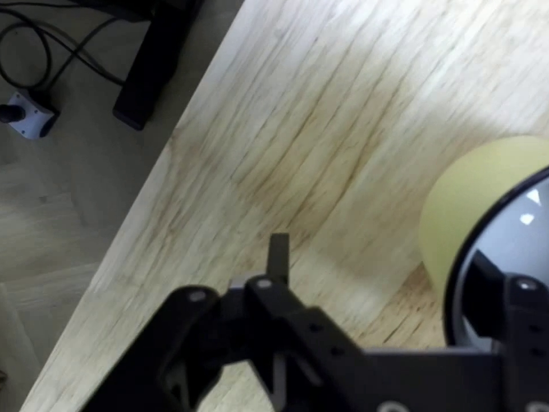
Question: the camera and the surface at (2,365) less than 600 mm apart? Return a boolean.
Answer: false

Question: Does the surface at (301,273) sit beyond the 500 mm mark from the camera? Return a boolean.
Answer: false

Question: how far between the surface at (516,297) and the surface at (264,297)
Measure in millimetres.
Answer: That's roughly 69 mm.

